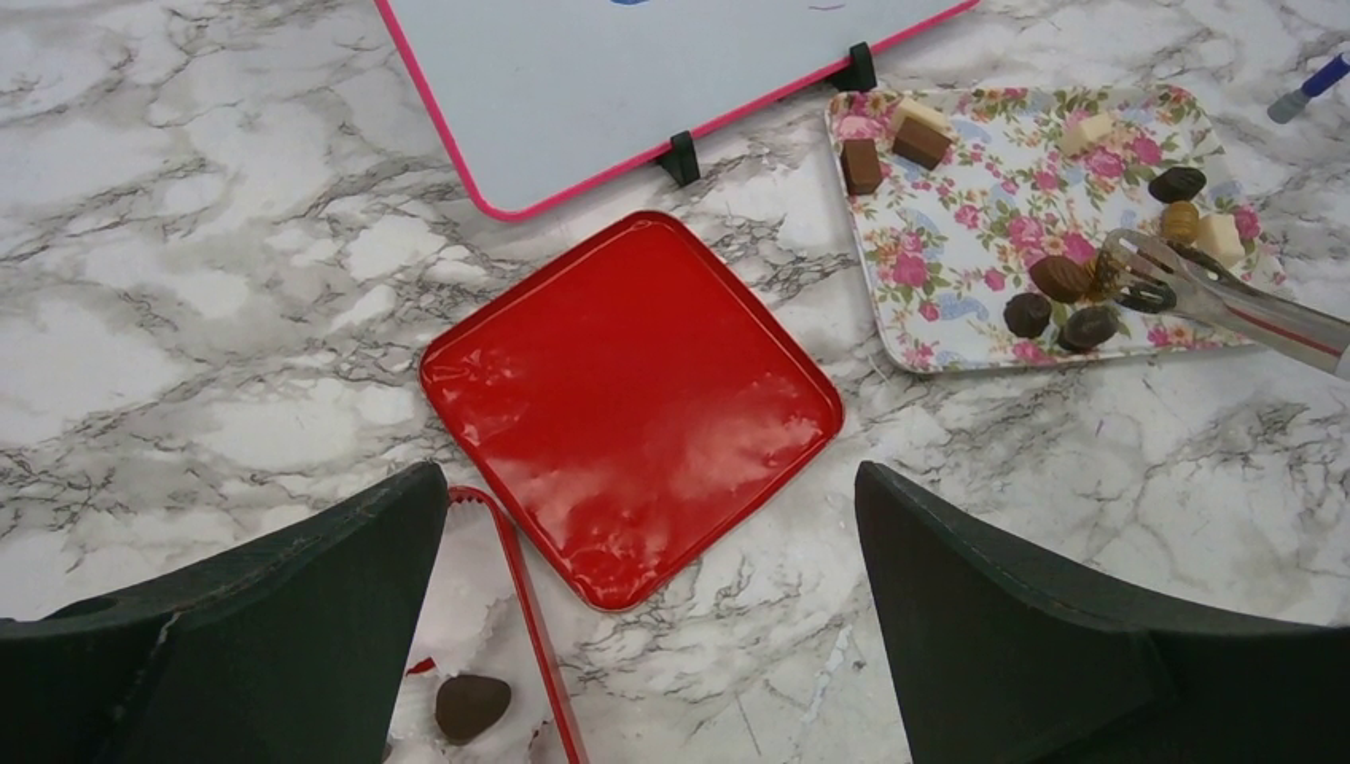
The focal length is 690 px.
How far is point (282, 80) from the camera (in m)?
0.45
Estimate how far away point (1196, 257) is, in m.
0.37
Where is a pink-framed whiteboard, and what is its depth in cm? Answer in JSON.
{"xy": [564, 86], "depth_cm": 39.2}
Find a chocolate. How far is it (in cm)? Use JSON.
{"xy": [1178, 183], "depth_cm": 47.9}
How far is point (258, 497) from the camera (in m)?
0.36
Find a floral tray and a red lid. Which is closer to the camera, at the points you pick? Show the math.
Floral tray: at (959, 223), depth ≈ 46.3 cm
Red lid: at (634, 401), depth ≈ 39.4 cm
Comparison: 39.4 < 46.3
Closer: red lid
